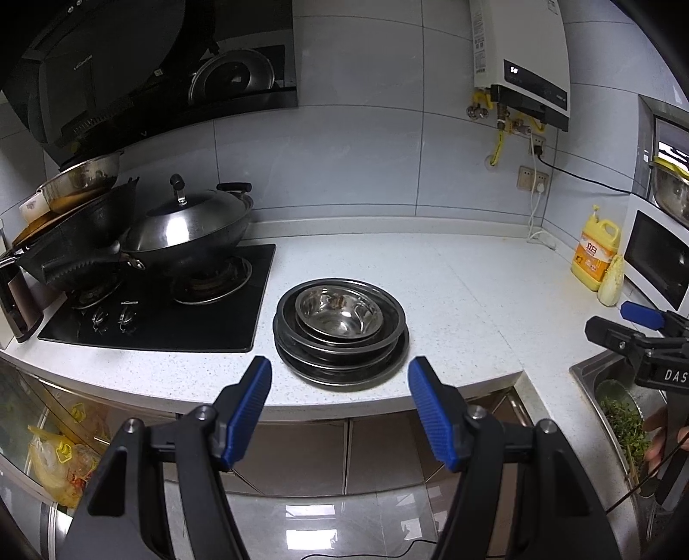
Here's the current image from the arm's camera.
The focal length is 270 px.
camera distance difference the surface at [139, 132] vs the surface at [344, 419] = 10.7 cm
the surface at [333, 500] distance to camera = 78.5 cm
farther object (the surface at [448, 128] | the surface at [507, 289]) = The surface at [448, 128]
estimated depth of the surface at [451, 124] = 62.9 cm
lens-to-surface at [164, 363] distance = 36.0 cm
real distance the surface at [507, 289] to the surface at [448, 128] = 49.4 cm
